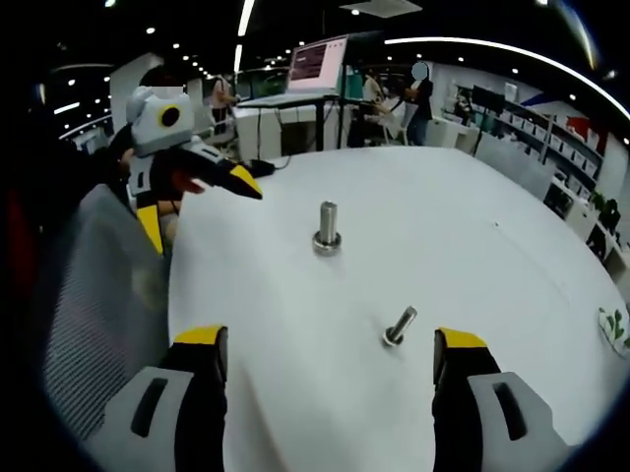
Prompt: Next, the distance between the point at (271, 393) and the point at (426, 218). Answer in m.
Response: about 0.35 m

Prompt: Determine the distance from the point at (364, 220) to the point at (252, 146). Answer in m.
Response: about 1.85 m

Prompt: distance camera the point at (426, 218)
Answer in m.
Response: about 0.34 m

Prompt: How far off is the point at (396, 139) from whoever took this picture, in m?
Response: about 1.99 m

